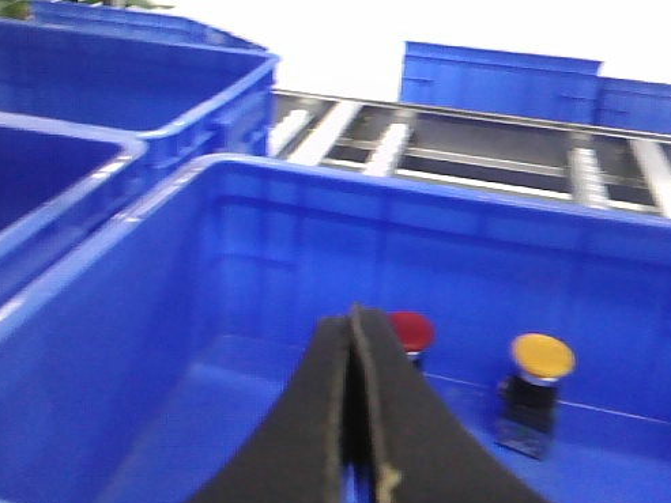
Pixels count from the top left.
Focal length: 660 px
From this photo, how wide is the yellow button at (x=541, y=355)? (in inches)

1.5 in or so.

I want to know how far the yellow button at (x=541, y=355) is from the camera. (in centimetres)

41.8 cm.

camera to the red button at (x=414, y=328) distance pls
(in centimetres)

43.9 cm, roughly.

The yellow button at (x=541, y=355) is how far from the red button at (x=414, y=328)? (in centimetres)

Close to 8.0 cm.

